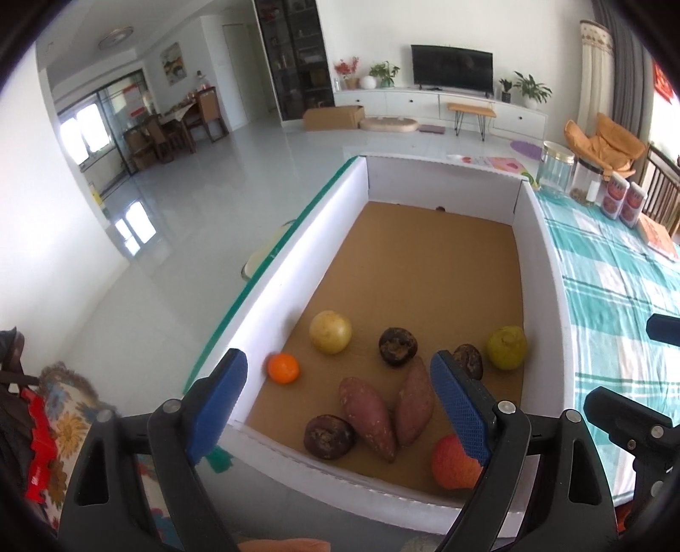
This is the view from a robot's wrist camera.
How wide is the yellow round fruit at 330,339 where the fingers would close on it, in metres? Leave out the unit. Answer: 0.047
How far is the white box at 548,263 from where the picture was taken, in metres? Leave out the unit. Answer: 0.222
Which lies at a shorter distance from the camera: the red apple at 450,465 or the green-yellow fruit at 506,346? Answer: red apple
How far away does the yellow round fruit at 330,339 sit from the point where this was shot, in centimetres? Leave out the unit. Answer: 27.2
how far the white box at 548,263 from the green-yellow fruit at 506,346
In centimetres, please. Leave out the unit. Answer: 10.7
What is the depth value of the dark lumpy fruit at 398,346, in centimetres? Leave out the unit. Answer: 26.4
